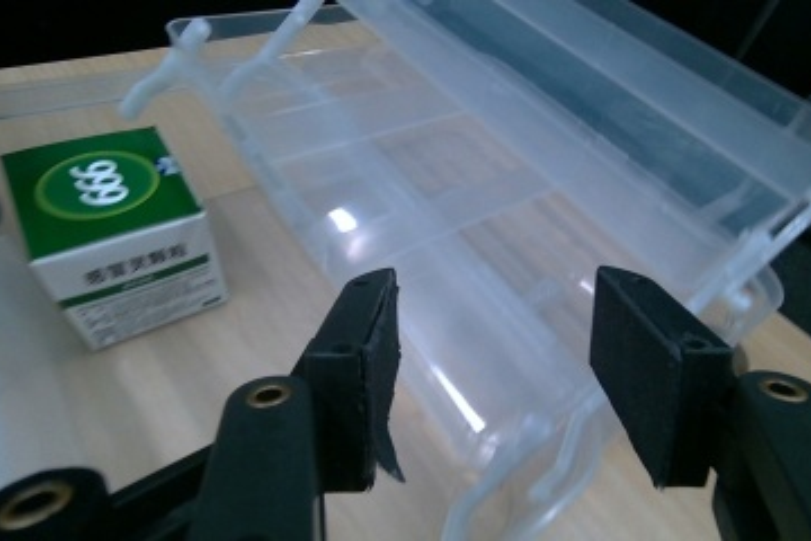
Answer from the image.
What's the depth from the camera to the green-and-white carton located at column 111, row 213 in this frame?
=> 24.5 cm.
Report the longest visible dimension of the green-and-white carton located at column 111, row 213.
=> 11.2 cm.
